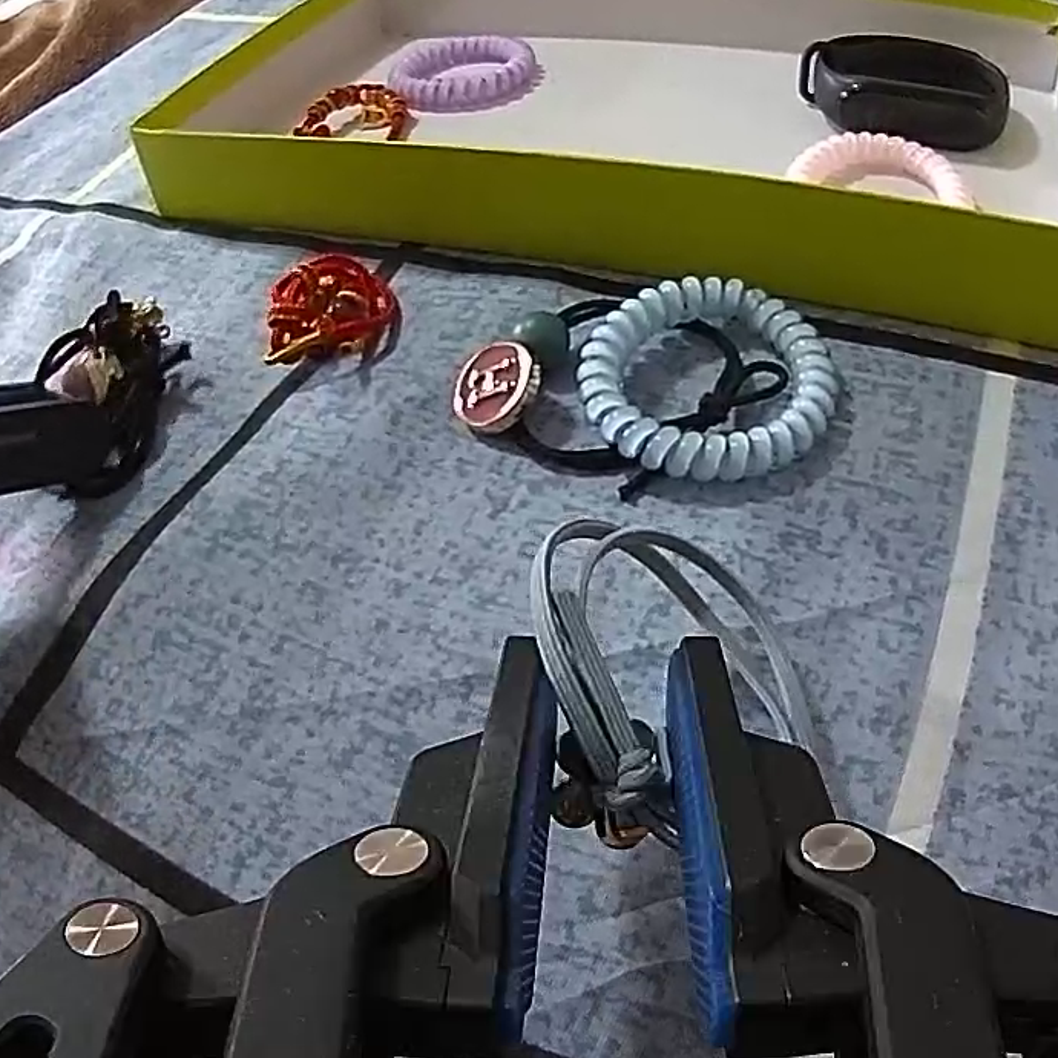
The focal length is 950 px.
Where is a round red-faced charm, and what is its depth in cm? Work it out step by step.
Pixel: (502, 374)
Edge pixels: (465, 424), (525, 348)
Apparent size = √((525 − 465)² + (424 − 348)²) = 97 px
Physical size ≈ 2.0 cm
Depth = focal length × physical size / apparent size = 950 × 2.0 / 97 = 19.6 cm
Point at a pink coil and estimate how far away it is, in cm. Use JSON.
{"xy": [834, 160], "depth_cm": 24.4}
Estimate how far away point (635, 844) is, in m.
0.13
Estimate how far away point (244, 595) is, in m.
0.17
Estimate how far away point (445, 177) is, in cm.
22.4
